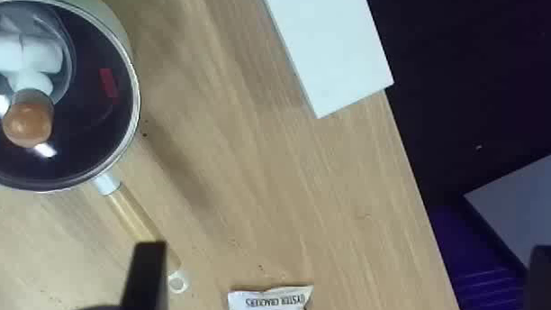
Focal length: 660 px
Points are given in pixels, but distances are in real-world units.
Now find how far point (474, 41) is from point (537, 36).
0.146 meters

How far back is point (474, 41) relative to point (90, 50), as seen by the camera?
0.995 meters

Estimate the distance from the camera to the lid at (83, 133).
0.535 meters

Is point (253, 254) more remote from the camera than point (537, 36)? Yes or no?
No

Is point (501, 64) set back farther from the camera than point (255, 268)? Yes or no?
Yes

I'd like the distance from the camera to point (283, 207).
0.719 meters

